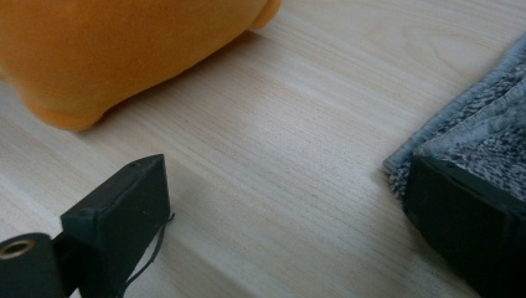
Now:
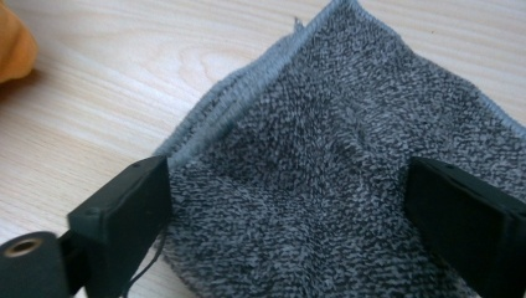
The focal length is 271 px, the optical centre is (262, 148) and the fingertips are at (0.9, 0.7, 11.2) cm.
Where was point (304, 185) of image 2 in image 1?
out of view
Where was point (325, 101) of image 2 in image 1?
out of view
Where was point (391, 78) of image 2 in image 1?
out of view
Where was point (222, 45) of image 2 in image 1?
[448, 28]
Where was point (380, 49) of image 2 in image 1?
out of view
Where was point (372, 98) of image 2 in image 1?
out of view
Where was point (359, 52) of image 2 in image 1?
out of view
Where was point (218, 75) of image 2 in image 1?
[452, 58]
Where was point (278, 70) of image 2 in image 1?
out of view
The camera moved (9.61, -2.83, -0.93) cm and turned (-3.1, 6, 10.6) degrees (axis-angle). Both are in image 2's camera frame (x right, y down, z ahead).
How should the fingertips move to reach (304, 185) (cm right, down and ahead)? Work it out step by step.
Same point in image 1: out of view, so can't triangulate
Depth ≈ 9.6 cm
Right of the camera = (x - centre x) · depth / focal length = (304 - 262) · 9.6 / 271 = 1.5 cm
Down from the camera = (y - centre y) · depth / focal length = (185 - 148) · 9.6 / 271 = 1.3 cm
Offset = (right, down, depth) - fingertips = (1.5, 1.3, 9.6) - (0.9, 0.7, 11.2) = (0.6, 0.6, -1.6) cm
Between the fingers? yes
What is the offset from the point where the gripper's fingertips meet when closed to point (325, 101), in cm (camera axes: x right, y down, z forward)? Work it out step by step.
Same point in image 1: out of view, so can't triangulate
Depth ≈ 10.7 cm
Right of the camera = (x - centre x) · depth / focal length = (325 - 262) · 10.7 / 271 = 2.5 cm
Down from the camera = (y - centre y) · depth / focal length = (101 - 148) · 10.7 / 271 = -1.9 cm
Offset = (right, down, depth) - fingertips = (2.5, -1.9, 10.7) - (0.9, 0.7, 11.2) = (1.6, -2.6, -0.5) cm
Between the fingers? no
